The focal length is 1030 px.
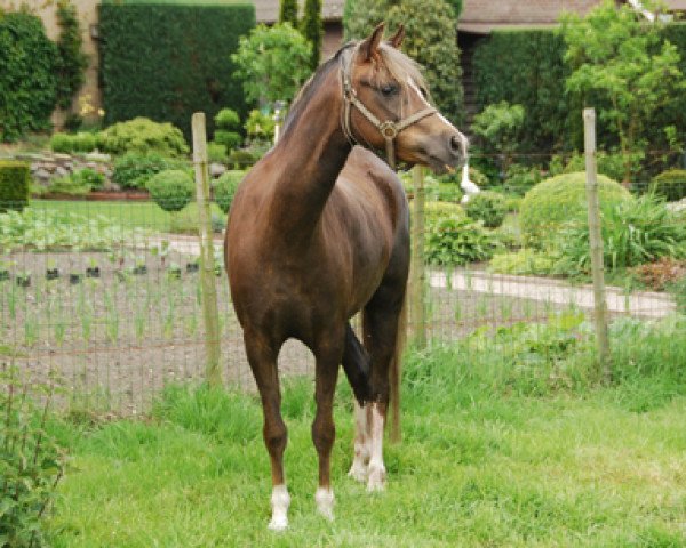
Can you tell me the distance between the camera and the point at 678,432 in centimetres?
602

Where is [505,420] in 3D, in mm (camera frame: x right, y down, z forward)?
(1003, 905, 6344)

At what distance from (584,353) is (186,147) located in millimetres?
16774

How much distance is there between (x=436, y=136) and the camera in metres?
4.01

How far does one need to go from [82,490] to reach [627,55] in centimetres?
1830

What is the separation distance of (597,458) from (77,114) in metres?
21.5

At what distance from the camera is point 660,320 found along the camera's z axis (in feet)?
26.5

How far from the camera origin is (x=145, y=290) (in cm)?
945

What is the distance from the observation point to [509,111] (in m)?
24.0

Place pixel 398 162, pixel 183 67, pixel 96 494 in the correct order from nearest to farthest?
1. pixel 398 162
2. pixel 96 494
3. pixel 183 67

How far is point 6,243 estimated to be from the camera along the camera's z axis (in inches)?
434

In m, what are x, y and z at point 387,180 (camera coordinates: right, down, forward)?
(0.24, -0.51, 5.61)

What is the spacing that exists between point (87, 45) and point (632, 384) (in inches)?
838

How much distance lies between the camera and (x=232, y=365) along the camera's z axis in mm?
7391

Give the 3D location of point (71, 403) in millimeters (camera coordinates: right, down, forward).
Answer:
(-1636, 782, 6207)

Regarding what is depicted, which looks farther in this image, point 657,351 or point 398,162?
point 657,351

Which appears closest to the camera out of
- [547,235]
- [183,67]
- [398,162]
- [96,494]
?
[398,162]

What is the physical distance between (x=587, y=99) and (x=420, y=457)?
18748mm

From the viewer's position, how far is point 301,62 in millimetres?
24703

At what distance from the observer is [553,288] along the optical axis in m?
10.7

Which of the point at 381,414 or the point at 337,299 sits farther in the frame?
the point at 381,414

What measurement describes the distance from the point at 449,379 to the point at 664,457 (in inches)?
67.2

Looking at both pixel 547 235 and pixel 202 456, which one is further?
pixel 547 235
